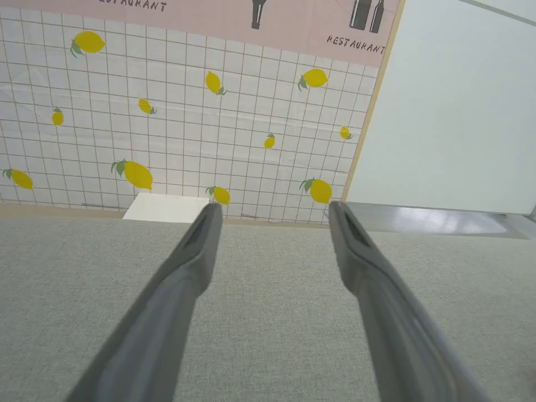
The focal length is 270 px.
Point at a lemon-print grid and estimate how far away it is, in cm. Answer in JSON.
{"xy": [197, 143], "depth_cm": 82.2}
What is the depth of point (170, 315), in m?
0.068
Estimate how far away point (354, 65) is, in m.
0.783
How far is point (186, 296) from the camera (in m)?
0.077
